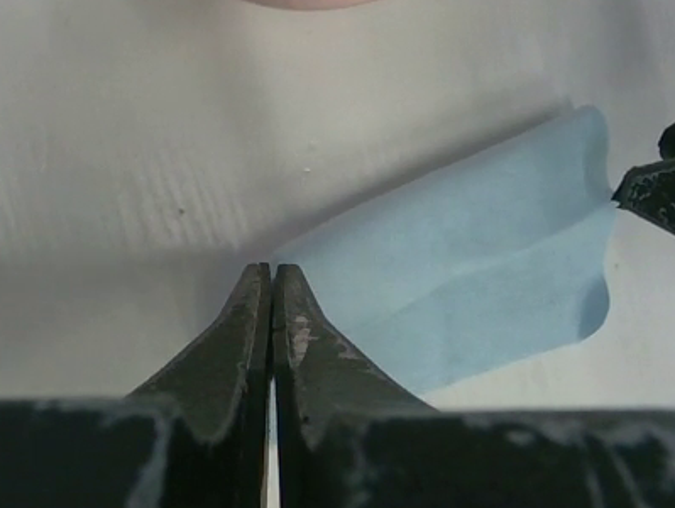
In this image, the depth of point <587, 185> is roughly 215 mm.
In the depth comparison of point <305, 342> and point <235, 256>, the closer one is point <305, 342>.
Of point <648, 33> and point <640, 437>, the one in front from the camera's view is point <640, 437>.
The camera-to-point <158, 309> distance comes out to 152 mm.
